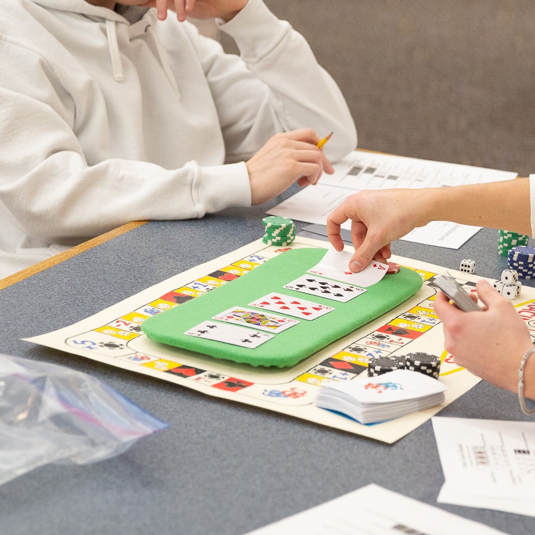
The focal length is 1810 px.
| depth reading for the printed worksheet seen at (x=389, y=178) (m) | 2.48 |
| the spot at (x=95, y=474) depth estimate (m) | 1.69 |
| larger camera distance the spot at (x=67, y=276) or the spot at (x=165, y=115) | spot at (x=165, y=115) |
| estimated depth of the board game mat seen at (x=304, y=376) (m) | 1.86 |
| the playing card seen at (x=228, y=334) depth value (m) | 1.89 |
